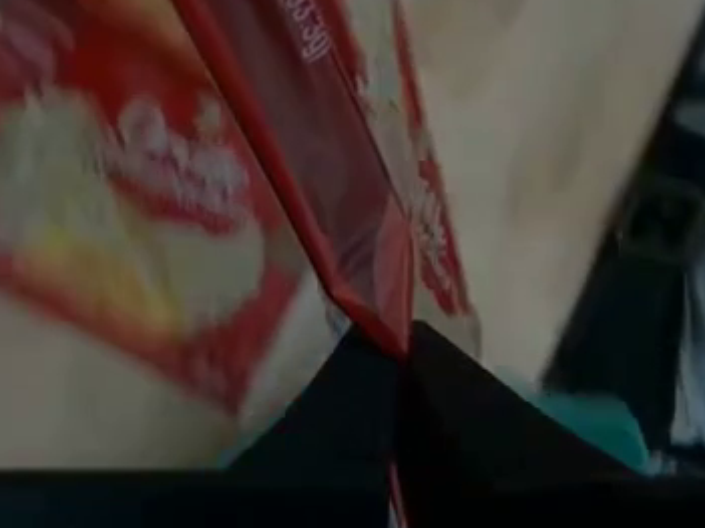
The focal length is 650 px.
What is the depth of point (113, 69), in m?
0.226
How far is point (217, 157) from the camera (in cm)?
25.5
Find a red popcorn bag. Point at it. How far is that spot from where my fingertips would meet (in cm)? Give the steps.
Where the fingertips would meet: pixel (398, 353), depth ≈ 11.0 cm
Red popcorn bag: pixel (67, 175), depth ≈ 22.9 cm
Forward = object depth - fingertip depth = 22.9 - 11.0 = 11.9 cm
Right of the fingertips ≈ -10.6 cm
Down from the fingertips ≈ -4.2 cm
Total distance = √(forward² + right² + down²) = √(11.9² + (-10.6)² + (-4.2)²) = 16.5 cm
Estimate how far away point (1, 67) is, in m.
0.209
